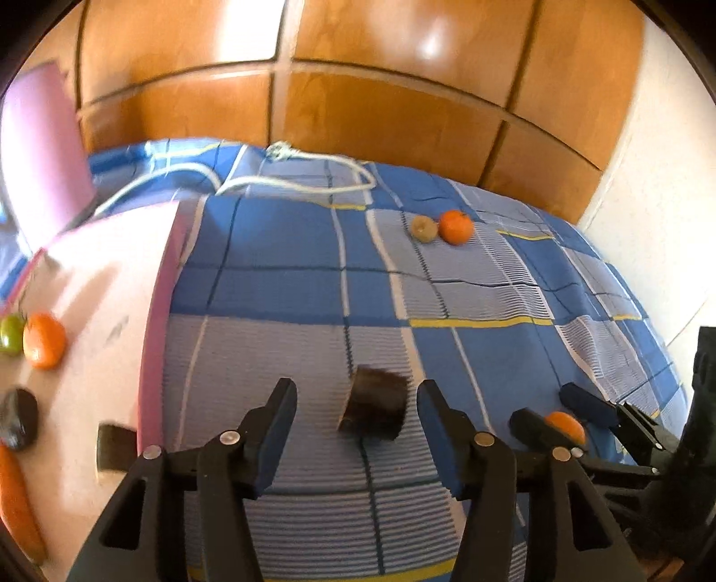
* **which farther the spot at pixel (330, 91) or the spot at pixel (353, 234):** The spot at pixel (330, 91).
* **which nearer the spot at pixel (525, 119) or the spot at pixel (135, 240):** The spot at pixel (135, 240).
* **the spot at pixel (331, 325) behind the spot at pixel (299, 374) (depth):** 29 mm.
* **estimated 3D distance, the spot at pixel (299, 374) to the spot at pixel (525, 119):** 554 mm.
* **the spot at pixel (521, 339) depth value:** 198 mm.
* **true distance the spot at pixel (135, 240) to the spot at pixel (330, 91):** 326 mm.
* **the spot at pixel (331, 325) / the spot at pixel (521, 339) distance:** 155 mm.
